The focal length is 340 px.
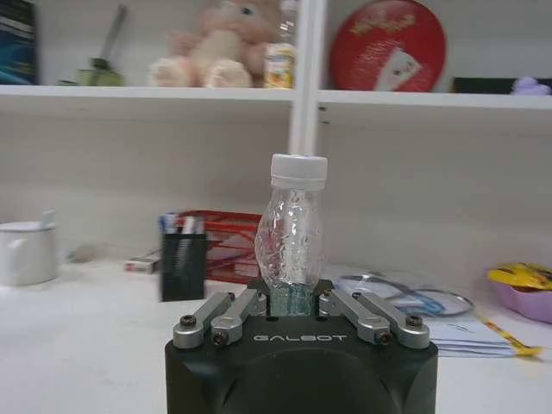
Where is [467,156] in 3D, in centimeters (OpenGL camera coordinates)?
(40.4, 10.8, -69.1)

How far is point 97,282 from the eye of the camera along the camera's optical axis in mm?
596

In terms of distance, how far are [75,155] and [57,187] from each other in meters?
0.104

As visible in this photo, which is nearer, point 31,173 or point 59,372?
point 59,372

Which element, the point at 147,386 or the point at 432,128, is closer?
the point at 147,386

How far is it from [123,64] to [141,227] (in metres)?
0.409

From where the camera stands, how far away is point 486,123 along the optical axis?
57.6 centimetres

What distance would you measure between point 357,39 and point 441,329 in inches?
21.03

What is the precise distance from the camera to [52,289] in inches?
21.63

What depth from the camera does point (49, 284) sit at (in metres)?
0.571

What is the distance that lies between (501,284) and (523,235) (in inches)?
7.26

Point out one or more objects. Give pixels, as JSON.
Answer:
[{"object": "clear bottle", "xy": [291, 231]}]

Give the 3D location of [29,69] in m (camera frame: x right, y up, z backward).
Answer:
(-0.614, 0.354, -0.847)

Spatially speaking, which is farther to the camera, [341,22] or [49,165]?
[49,165]

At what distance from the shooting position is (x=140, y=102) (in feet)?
2.007

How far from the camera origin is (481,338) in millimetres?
447

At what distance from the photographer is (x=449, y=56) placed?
68.7 cm

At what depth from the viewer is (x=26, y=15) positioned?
83.6 cm
